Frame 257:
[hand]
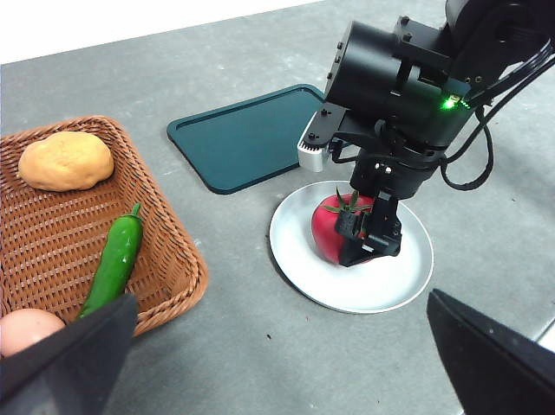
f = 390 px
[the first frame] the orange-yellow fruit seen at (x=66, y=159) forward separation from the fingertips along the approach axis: 30.8 cm
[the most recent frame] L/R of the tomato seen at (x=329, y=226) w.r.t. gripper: right
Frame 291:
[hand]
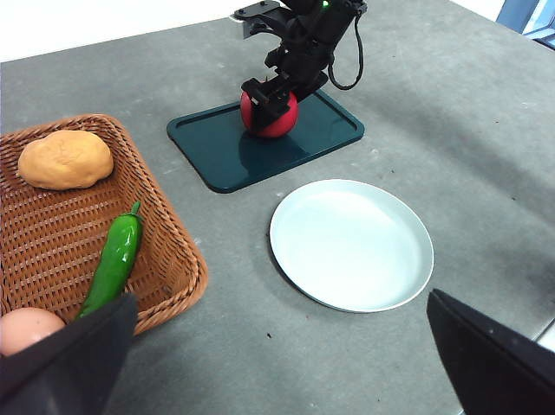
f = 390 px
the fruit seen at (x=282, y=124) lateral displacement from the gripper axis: left 0.3 cm
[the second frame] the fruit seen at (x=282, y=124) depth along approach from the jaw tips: 44.4 cm
